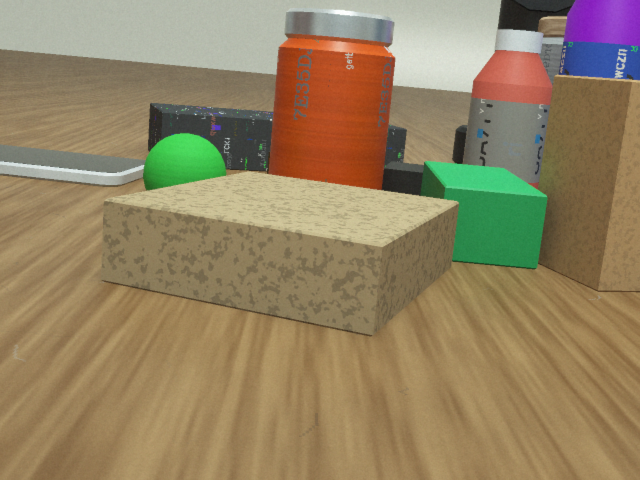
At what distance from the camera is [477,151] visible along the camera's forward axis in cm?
54.9

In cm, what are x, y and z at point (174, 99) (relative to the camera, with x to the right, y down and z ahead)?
(-24.2, -23.4, 139.5)

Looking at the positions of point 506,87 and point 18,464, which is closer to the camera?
point 18,464

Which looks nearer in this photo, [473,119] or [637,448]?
[637,448]

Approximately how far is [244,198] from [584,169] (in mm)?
142

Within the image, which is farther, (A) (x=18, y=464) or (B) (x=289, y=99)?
(B) (x=289, y=99)

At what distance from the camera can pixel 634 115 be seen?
0.318 metres

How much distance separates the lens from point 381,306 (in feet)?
0.832

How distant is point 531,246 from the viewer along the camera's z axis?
1.179 ft

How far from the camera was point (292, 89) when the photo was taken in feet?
1.400

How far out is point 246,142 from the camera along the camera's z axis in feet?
1.934

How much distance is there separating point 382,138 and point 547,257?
0.383 feet

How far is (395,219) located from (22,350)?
0.130 m

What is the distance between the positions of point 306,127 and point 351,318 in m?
0.192

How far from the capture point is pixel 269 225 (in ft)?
0.842

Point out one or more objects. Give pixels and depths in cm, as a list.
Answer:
- bottle (510, 107): 53.4 cm

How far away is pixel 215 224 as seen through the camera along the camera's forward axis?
0.862 feet

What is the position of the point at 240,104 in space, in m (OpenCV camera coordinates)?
(-0.135, -0.231, 1.428)
